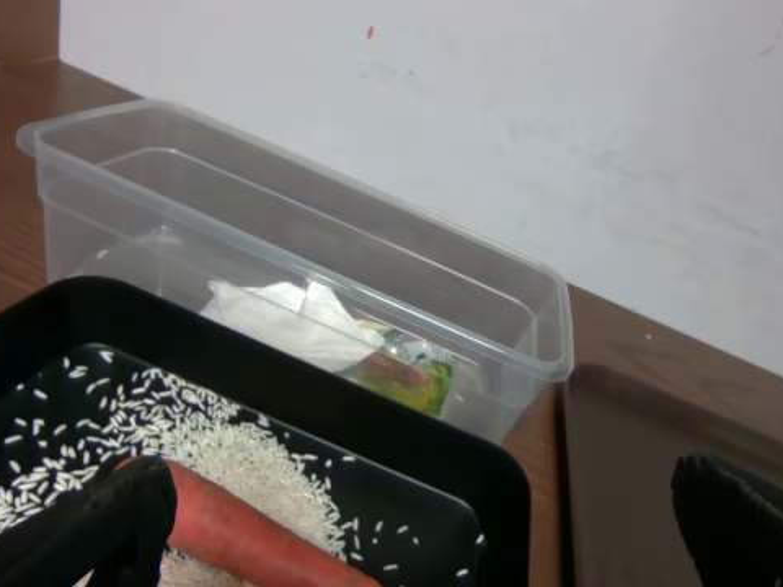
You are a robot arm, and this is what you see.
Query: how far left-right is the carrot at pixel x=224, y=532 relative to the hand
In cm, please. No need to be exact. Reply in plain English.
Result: The lateral offset of the carrot at pixel x=224, y=532 from the gripper fingertips is 8 centimeters left.
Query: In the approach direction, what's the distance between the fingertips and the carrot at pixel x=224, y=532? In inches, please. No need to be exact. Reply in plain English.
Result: Projected onto the approach axis, the distance from the fingertips to the carrot at pixel x=224, y=532 comes to 3 inches.
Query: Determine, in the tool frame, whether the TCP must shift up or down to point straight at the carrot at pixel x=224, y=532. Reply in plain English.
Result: To aim directly at the carrot at pixel x=224, y=532, the end effector must shift, in its own frame, down.
